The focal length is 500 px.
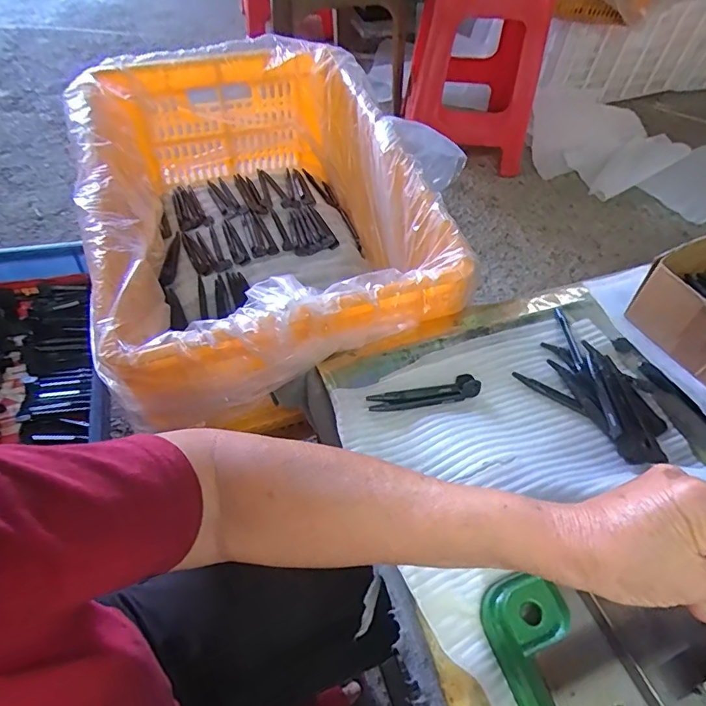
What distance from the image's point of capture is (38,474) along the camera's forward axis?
215 mm

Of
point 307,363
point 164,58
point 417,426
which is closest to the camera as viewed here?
point 417,426

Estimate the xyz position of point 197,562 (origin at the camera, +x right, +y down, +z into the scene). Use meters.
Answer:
(-0.089, 0.120, 0.285)

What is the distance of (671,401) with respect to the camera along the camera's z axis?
42.5 cm

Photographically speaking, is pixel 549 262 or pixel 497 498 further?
pixel 549 262

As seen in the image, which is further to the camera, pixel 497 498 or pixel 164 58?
pixel 164 58

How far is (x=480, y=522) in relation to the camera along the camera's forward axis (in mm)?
258

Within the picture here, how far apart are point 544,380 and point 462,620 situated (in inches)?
8.53

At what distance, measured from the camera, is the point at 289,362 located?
44.0cm

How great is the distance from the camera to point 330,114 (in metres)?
0.702

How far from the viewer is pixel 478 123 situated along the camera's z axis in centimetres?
134.0

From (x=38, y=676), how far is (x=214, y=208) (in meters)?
0.641

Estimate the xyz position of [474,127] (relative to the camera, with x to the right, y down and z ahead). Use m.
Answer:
(0.328, -0.611, 1.345)

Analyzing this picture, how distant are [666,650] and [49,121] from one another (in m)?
1.652

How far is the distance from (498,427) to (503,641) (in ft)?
0.515

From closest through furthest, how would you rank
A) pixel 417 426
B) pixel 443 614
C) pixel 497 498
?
pixel 497 498, pixel 443 614, pixel 417 426

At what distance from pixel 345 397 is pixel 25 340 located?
0.507m

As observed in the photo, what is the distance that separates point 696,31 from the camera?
4.741 ft

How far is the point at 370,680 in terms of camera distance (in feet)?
2.455

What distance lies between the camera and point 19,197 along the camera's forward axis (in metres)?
1.190

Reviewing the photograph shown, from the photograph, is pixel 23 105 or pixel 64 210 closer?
pixel 64 210

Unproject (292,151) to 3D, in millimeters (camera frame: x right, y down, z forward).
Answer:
(-97, -321, 789)

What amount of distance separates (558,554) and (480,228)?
1175 mm
